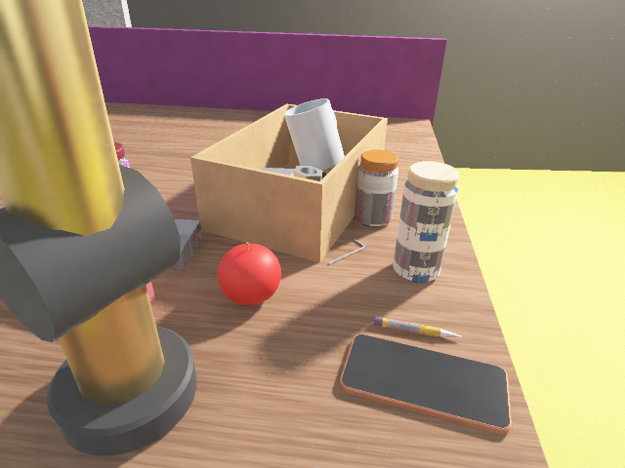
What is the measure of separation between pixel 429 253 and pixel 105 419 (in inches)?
15.14

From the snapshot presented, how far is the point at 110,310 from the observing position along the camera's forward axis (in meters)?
0.32

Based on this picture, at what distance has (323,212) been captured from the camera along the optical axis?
0.57 m

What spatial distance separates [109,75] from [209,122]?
35.0 centimetres

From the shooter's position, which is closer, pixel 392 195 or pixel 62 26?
pixel 62 26

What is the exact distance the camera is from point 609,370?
5.002 ft

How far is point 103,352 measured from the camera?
1.099 feet

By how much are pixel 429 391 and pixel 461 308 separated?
0.14 m

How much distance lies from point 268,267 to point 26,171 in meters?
0.28

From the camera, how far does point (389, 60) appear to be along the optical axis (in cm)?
109.8

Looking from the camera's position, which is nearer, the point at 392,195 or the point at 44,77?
the point at 44,77

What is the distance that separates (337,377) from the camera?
437 millimetres

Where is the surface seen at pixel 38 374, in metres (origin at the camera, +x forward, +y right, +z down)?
(0.434, -0.274, 0.141)

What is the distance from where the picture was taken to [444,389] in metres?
0.42

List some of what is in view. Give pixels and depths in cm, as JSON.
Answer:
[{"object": "jar", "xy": [376, 188], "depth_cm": 64.2}, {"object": "mug", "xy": [314, 134], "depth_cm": 65.3}, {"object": "phone", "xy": [429, 382], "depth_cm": 42.4}]

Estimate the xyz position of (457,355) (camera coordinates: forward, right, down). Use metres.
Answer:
(0.464, 0.155, 0.130)

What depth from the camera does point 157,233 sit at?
32.1cm

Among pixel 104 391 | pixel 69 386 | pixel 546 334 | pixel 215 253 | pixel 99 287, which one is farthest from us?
pixel 546 334
